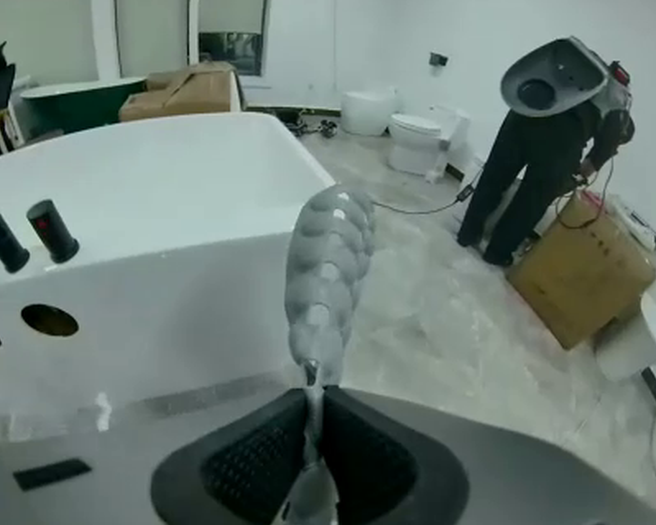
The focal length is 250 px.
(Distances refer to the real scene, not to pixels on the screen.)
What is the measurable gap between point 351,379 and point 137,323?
0.647m

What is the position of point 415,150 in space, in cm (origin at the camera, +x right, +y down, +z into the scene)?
(76.4, -97.5, 202.0)

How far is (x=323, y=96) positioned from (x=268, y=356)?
339.4 cm

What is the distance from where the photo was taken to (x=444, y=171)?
2.388 m

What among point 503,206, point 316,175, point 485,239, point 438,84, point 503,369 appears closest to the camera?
point 316,175

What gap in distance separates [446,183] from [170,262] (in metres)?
2.401

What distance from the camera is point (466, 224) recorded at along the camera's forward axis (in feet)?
4.615

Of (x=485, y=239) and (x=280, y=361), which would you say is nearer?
(x=280, y=361)

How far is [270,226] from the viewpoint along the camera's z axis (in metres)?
0.365

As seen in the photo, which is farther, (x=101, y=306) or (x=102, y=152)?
(x=102, y=152)

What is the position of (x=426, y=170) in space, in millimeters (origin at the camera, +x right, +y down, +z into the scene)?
(899, -837, 2121)

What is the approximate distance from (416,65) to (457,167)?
4.309 feet

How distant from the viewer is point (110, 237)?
28.4 centimetres

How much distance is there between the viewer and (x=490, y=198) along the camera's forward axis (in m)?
1.247

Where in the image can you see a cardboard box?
(584,269)

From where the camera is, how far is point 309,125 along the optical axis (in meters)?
2.682

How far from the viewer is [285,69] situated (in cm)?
258.5

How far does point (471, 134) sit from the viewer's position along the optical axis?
81.36 inches

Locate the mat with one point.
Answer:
(321, 269)
